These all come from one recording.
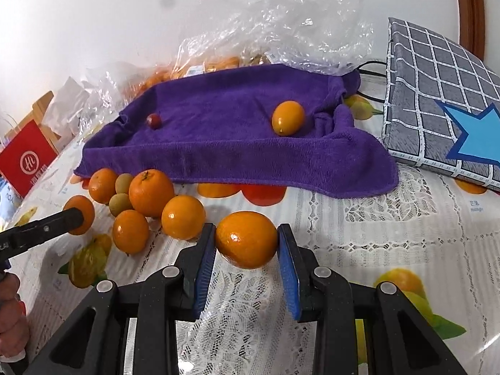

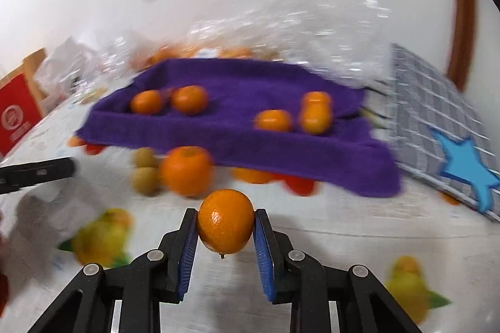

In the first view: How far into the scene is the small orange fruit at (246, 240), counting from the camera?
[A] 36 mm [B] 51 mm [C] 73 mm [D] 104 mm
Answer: D
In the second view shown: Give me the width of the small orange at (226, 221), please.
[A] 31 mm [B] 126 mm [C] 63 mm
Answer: A
